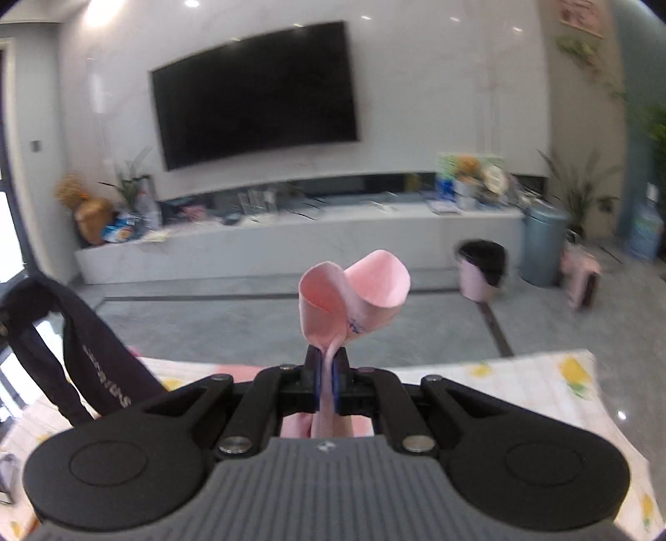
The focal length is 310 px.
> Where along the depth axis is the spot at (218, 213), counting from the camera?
Approximately 75.6 inches.
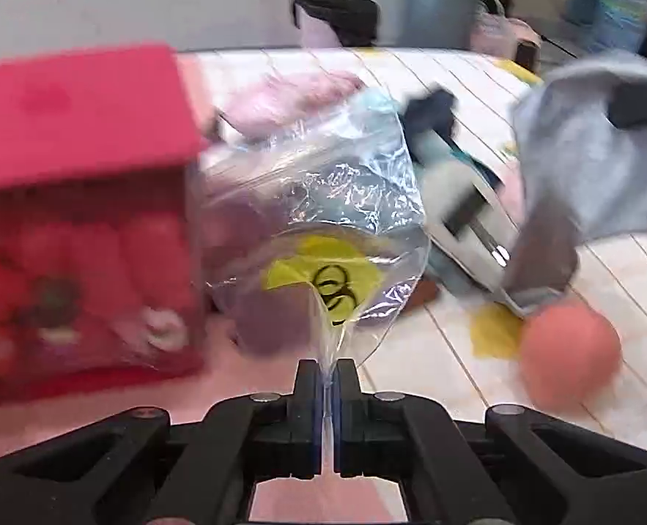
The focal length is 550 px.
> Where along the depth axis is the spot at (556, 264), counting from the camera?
Approximately 10.4 inches.
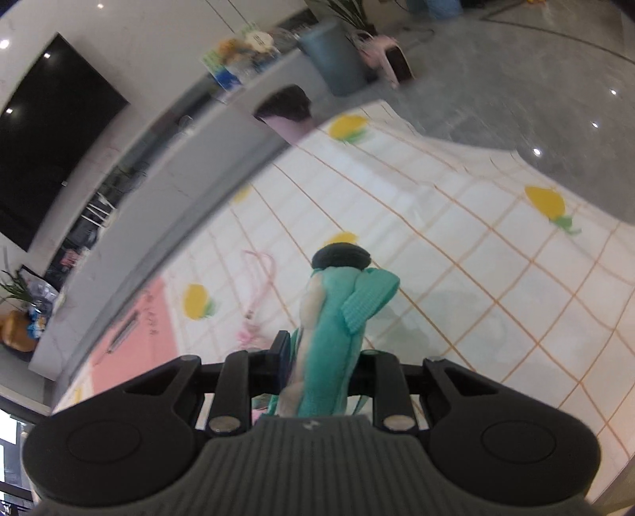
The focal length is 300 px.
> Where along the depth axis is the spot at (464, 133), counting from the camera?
Approximately 33.6 inches.
